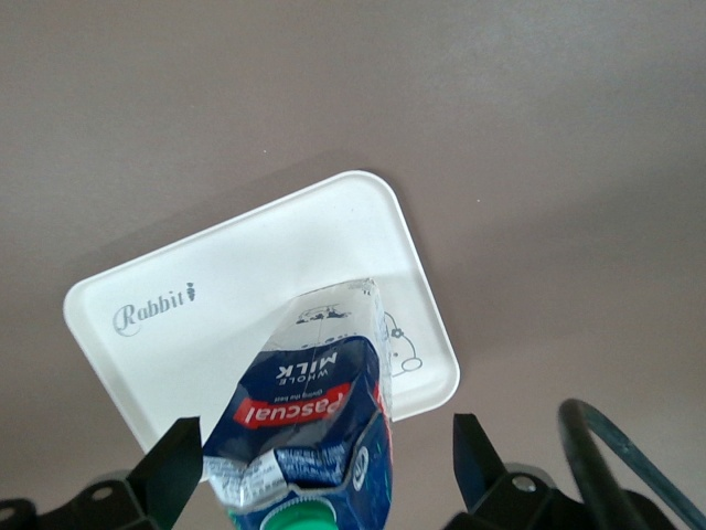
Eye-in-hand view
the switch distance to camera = not in frame
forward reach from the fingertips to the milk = 0.8 in
